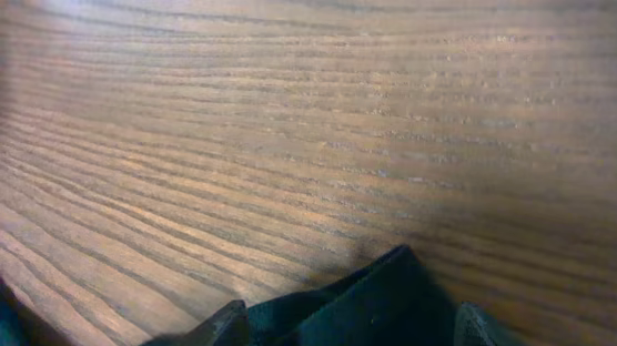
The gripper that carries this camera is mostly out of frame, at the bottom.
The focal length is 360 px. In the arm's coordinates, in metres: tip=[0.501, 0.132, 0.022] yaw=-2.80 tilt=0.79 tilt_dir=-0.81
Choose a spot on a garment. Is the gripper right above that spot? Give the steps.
Garment: at (371, 337)
Spot straight below the gripper: (373, 325)
Gap right in the image ≈ -0.001 m
Gap up in the image ≈ -0.004 m
Image right, in the arm's axes = (cos(yaw), sin(yaw)) = (cos(-2.80), sin(-2.80)) = (-0.942, -0.335)
Image up, in the arm's axes = (-sin(yaw), cos(yaw)) = (0.335, -0.942)
Move = gap right · image right + gap up · image up = -0.001 · (-0.942, -0.335) + (-0.004) · (0.335, -0.942) = (0.000, 0.004) m
Goal = tip + move = (0.501, 0.132) + (0.000, 0.004) = (0.501, 0.136) m
Distance to move = √(0.000² + 0.004²) = 0.004 m
Lined up (within 0.02 m)? 0.004 < 0.02, so yes
